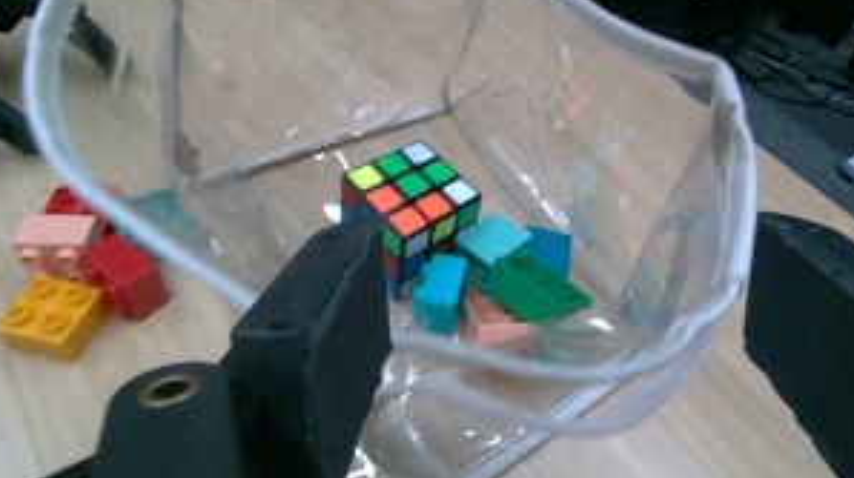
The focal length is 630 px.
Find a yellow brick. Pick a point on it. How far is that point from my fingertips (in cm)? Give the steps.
Where the fingertips would meet: pixel (564, 248), depth ≈ 11.2 cm
Yellow brick: pixel (50, 324), depth ≈ 28.6 cm
Ahead = object depth − fingertip depth = 28.6 − 11.2 = 17.4 cm
Right of the fingertips ≈ -22.3 cm
Down from the fingertips ≈ 4.6 cm
Total distance = √(ahead² + right² + down²) = √(17.4² + (-22.3)² + 4.6²) = 28.7 cm
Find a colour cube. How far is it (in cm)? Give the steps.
Position in the image: (408, 190)
Opposite edges: (352, 169), (441, 250)
Size in the image = √((441 − 352)² + (250 − 169)²) = 120 px
Real size ≈ 6.4 cm
Depth = focal length × real size ÷ size in the image = 630 × 6.4 ÷ 120 = 33.6 cm
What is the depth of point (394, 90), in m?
0.475
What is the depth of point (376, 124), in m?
0.448
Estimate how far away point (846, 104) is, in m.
1.889
